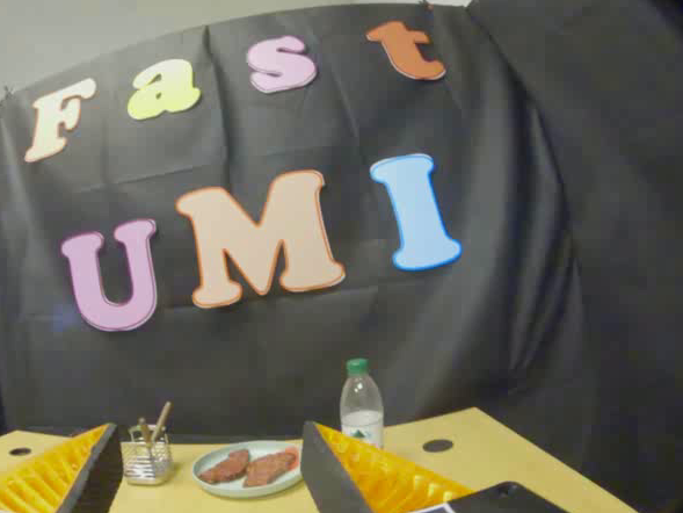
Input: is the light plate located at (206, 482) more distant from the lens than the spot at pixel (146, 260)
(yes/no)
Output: No
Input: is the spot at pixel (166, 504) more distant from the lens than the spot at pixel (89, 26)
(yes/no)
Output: No
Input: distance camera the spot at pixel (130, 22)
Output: Around 97.3 cm
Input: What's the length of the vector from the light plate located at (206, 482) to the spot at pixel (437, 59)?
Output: Around 133.9 cm
